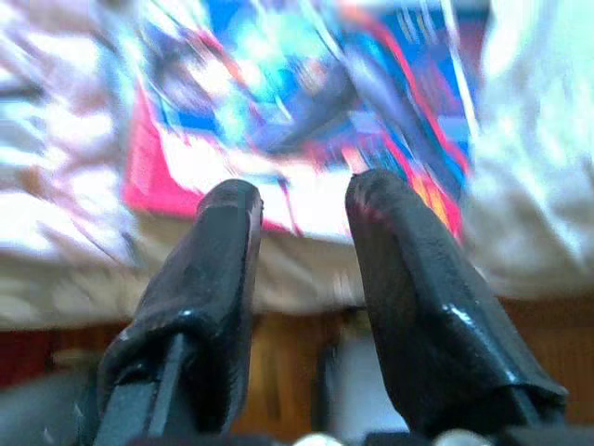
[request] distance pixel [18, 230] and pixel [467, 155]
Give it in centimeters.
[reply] 27.0 cm.
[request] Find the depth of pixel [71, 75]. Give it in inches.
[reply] 8.8 in.
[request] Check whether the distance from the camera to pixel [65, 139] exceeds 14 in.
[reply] No.
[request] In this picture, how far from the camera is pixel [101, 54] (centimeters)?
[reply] 22.8 cm.
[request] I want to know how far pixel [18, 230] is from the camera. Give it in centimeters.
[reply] 22.0 cm.
